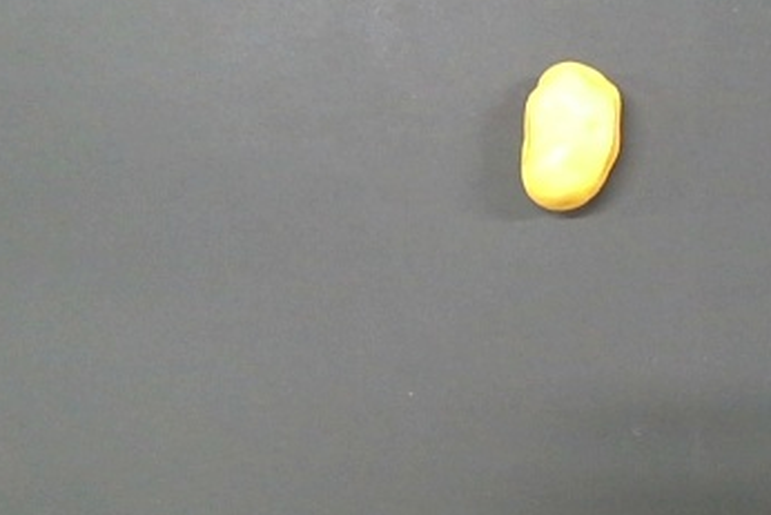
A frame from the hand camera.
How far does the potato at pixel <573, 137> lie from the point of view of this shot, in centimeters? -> 53.3 cm.
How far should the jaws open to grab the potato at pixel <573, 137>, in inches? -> 2.5 in.
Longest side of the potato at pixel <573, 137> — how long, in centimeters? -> 9.3 cm.
